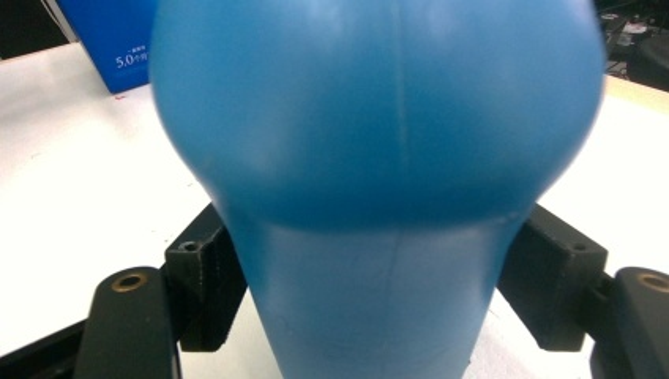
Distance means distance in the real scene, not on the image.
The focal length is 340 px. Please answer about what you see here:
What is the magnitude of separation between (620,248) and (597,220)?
22mm

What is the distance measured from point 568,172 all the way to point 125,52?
0.425 metres

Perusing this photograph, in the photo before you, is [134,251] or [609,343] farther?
[134,251]

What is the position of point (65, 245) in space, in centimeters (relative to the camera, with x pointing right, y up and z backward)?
(-17.7, -3.7, -22.4)

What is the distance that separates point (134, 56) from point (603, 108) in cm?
46.5

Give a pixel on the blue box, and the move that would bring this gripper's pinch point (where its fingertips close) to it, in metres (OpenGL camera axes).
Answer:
[119,38], offset (-0.228, 0.160, -0.235)

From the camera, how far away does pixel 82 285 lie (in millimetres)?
201

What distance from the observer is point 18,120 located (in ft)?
1.137

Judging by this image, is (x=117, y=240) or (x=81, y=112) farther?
(x=81, y=112)

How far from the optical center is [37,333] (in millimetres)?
181

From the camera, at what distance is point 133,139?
1.015 feet

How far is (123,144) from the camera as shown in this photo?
0.305 m

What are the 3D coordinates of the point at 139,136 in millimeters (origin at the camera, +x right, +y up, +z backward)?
(-177, 48, -312)

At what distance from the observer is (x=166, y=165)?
0.280 m

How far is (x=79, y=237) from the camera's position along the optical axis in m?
0.228

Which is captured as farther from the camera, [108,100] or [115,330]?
[108,100]

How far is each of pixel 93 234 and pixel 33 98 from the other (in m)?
0.264

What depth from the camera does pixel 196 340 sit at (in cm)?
7.2
